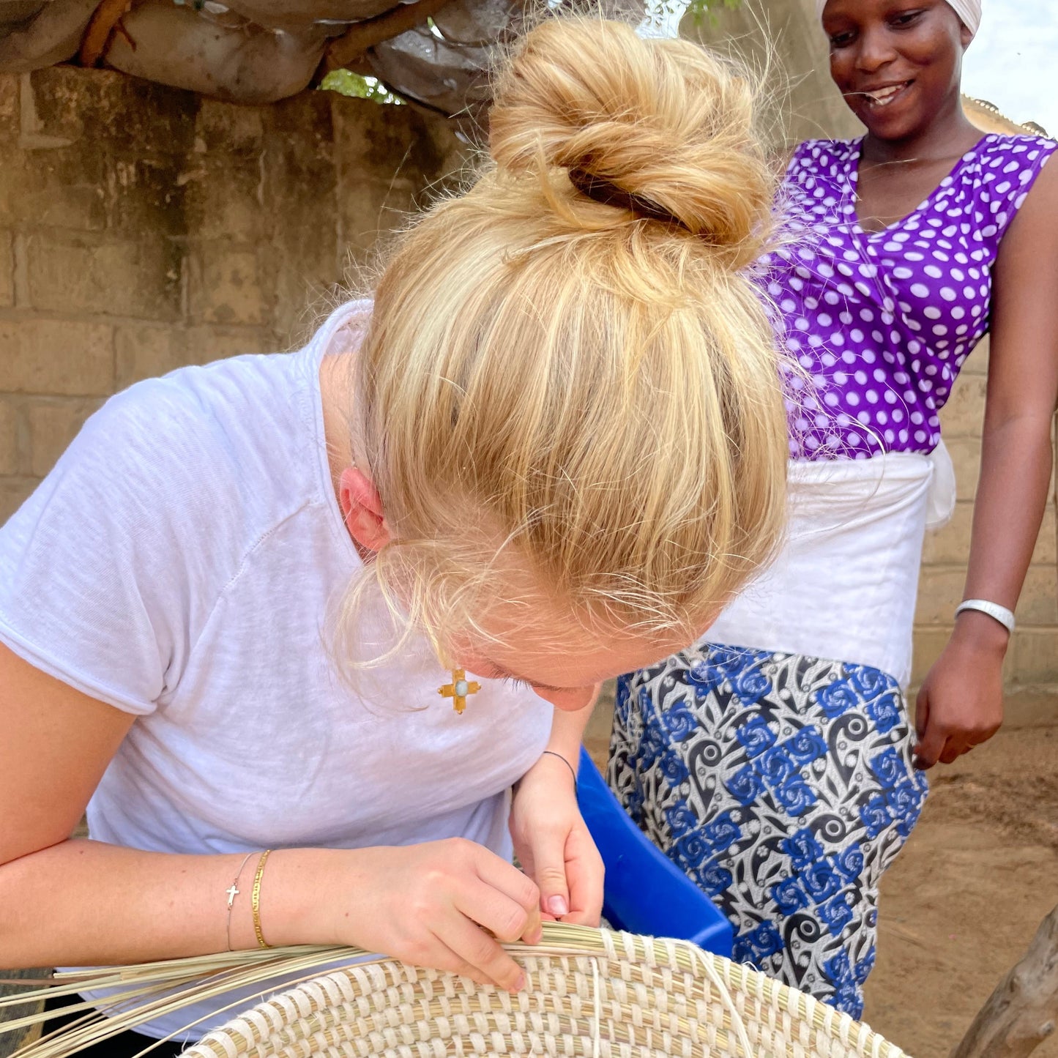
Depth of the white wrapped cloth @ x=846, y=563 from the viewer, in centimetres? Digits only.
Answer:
240.3
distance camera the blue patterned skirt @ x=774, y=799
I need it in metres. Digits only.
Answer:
2.333
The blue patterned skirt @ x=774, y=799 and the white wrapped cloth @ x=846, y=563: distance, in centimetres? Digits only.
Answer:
32.8
